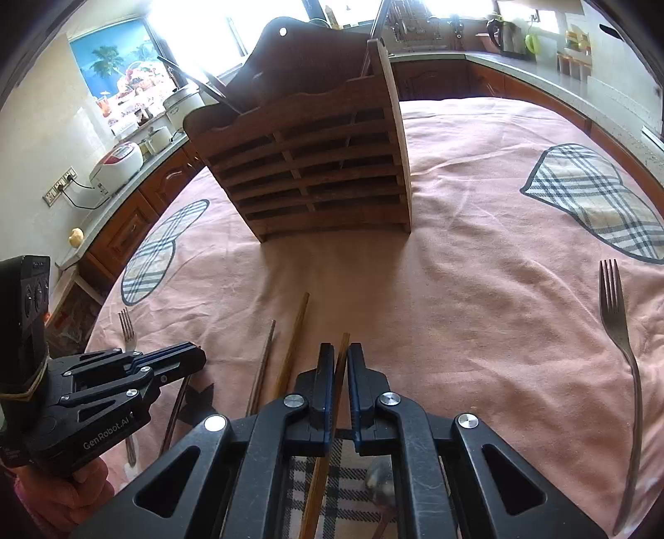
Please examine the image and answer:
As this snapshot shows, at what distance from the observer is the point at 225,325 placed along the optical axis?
172mm

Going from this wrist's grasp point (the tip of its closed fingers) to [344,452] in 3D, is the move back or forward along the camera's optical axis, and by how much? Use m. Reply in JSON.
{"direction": "back", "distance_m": 0.026}

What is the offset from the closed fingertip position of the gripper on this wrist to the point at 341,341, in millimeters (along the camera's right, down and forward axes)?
(1, -5, 7)

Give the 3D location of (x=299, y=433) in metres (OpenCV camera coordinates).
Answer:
(-0.011, 0.042, 0.063)

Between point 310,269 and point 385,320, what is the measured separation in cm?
6.8

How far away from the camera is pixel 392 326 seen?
5.35 inches

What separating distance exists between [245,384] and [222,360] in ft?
0.092

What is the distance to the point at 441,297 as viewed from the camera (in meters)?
0.137

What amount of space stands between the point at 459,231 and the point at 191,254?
10.14 inches

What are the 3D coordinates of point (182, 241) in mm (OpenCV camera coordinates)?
(-192, -52, 273)

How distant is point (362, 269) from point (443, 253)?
0.055 m

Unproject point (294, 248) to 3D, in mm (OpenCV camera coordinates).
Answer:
(-34, -28, 198)

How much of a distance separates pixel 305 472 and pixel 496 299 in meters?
0.137

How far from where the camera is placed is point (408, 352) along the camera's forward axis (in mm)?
124

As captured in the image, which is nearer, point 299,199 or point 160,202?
point 299,199

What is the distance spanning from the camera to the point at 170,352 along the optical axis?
0.136 metres

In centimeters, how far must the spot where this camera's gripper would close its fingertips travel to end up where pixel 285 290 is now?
6.7

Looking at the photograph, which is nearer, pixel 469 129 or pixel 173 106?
pixel 469 129

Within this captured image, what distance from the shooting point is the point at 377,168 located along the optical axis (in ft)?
0.468

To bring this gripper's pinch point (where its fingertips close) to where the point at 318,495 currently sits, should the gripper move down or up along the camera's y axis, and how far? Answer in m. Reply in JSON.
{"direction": "down", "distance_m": 0.063}

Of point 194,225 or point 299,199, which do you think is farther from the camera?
point 194,225

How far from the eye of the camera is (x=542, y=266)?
123mm

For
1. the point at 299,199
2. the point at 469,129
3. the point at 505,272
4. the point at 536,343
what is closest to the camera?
the point at 536,343

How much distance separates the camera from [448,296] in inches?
5.33

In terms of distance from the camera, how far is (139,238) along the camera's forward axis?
87.1cm

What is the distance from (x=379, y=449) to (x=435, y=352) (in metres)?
0.071

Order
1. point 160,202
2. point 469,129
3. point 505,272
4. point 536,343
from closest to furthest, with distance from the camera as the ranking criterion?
point 536,343
point 505,272
point 469,129
point 160,202
